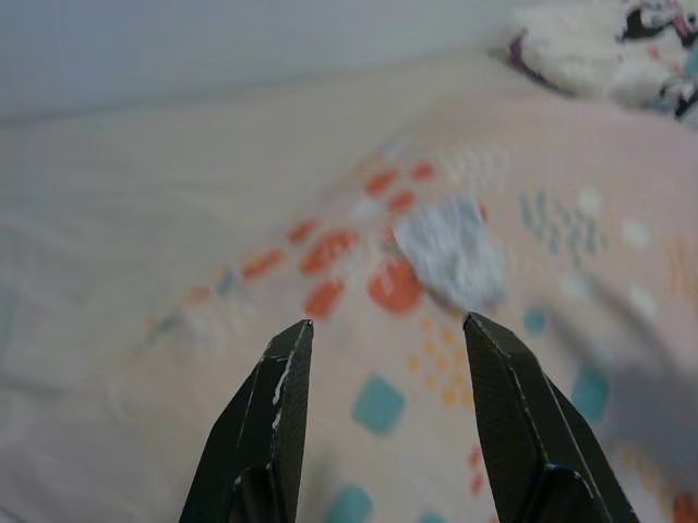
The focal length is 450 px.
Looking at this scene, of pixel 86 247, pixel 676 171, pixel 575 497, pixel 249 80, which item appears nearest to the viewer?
pixel 575 497

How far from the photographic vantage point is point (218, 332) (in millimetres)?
265

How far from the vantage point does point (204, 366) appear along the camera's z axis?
0.813 feet

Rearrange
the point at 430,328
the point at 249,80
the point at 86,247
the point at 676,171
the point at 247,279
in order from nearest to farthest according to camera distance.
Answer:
1. the point at 430,328
2. the point at 247,279
3. the point at 676,171
4. the point at 86,247
5. the point at 249,80

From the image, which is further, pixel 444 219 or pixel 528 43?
pixel 528 43

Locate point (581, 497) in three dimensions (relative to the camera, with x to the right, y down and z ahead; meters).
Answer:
(0.033, 0.035, 0.064)

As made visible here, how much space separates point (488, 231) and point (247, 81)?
0.65 meters

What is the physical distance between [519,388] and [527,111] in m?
0.36

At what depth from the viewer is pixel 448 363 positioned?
8.84 inches

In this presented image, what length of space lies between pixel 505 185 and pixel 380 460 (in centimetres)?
20.5

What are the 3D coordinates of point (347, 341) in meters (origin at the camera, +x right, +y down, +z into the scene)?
(-0.003, 0.044, 0.238)

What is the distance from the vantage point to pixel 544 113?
381 mm

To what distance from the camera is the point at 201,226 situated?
1.714 feet

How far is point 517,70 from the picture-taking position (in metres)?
0.85

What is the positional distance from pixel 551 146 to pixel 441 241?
151 mm

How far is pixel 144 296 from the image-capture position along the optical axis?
0.45m

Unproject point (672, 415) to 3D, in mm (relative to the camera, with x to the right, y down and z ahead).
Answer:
(160, 78, 221)

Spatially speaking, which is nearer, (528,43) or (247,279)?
(247,279)

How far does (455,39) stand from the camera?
0.87m

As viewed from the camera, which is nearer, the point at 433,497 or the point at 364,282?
the point at 433,497

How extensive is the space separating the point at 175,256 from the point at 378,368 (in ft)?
1.11

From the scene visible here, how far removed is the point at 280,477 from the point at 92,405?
23.6 centimetres

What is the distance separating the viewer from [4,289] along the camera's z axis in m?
0.45
